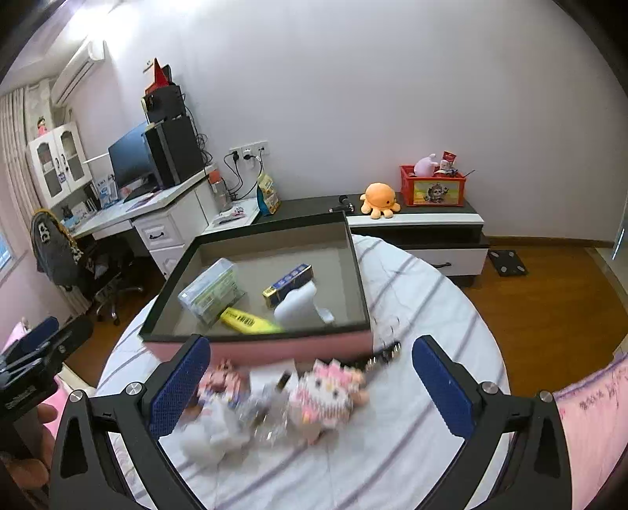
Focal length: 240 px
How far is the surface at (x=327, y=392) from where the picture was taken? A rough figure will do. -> approx. 0.17 m
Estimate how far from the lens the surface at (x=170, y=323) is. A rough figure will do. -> approx. 0.31 m
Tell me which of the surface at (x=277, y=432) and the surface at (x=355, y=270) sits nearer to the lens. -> the surface at (x=277, y=432)
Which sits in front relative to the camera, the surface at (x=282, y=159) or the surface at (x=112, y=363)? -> the surface at (x=112, y=363)
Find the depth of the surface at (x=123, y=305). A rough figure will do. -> approx. 1.57 m
